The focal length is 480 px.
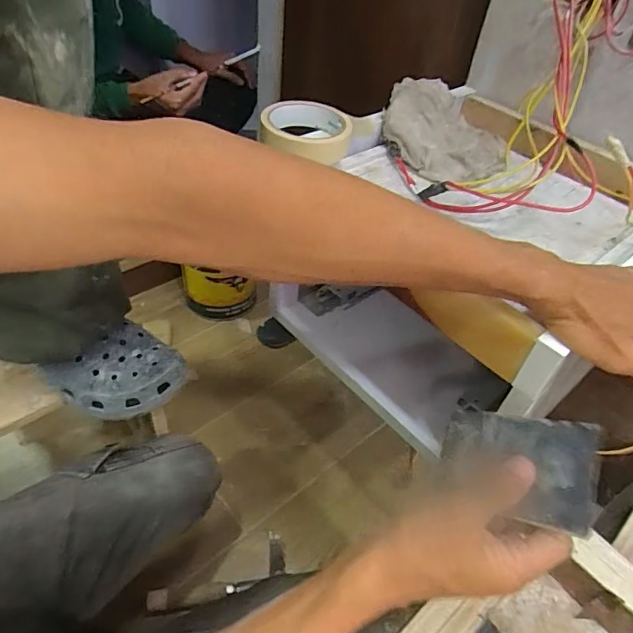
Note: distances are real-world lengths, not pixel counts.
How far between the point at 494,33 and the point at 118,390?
0.660 m

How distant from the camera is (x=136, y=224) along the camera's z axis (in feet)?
0.705

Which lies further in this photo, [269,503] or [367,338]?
[269,503]

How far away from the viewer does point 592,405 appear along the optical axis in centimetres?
77.2

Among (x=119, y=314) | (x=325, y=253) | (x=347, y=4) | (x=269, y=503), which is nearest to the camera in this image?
(x=325, y=253)

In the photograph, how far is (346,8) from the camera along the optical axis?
125.9cm

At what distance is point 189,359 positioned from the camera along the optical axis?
3.223 ft

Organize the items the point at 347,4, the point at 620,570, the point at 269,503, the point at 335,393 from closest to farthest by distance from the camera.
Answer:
the point at 620,570, the point at 269,503, the point at 335,393, the point at 347,4

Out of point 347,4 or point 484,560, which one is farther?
point 347,4

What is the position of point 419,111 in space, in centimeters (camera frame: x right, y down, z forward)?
(12.4, -24.8, 58.5)

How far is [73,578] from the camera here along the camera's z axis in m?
0.472

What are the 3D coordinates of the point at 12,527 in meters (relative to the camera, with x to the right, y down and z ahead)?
(-0.297, 0.206, 0.472)

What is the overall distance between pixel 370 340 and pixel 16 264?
48.7 centimetres

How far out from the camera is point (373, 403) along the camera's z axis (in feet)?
1.918

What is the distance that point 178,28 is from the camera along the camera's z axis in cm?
118.7

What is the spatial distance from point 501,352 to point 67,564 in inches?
17.96

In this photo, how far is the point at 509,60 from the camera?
65.0cm

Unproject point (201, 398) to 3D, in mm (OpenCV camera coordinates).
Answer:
(-218, 155, 915)

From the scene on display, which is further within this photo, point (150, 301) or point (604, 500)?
point (150, 301)

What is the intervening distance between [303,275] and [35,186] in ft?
0.442

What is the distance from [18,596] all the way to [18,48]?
0.452 m

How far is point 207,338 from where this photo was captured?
101.8cm

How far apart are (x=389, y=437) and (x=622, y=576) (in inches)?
20.42
